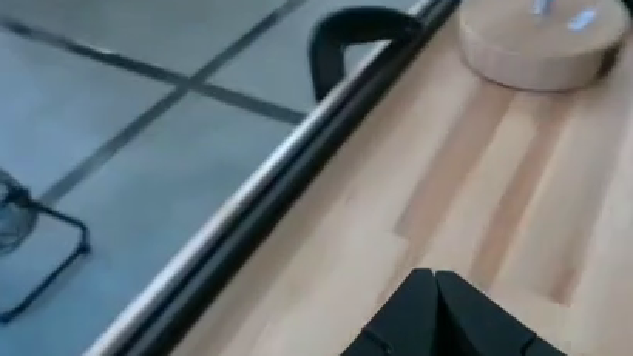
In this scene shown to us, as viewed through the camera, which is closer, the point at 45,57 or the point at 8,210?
the point at 8,210

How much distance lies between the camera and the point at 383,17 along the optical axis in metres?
0.426

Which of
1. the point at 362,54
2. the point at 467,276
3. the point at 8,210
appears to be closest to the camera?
the point at 467,276

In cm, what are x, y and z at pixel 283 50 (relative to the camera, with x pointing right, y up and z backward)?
(-13.0, 53.7, -219.5)

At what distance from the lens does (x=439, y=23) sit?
0.469 m

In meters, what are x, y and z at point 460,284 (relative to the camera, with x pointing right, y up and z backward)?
(0.028, -0.021, -0.094)

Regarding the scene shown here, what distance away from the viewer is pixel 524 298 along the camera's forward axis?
26.2 cm

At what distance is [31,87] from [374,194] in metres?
2.320

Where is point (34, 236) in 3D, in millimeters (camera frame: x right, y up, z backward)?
(-809, -175, -1565)

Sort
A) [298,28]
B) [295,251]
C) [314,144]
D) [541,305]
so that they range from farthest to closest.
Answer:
[298,28], [314,144], [295,251], [541,305]

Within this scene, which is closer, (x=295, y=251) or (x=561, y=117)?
(x=295, y=251)

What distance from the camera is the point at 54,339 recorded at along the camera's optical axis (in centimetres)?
130.8

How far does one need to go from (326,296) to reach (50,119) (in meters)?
2.078

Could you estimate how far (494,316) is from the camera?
77mm

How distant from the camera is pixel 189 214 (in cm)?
157.1

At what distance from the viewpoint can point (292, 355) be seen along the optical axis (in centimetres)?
26.4

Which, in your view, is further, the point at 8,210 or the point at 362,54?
the point at 8,210

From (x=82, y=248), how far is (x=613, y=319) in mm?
1510

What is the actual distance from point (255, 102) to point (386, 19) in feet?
5.093

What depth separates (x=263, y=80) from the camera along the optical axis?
2044 millimetres

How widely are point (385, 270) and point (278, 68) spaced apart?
6.151 feet

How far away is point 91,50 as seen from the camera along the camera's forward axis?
2.427m

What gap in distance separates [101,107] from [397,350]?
2.206m
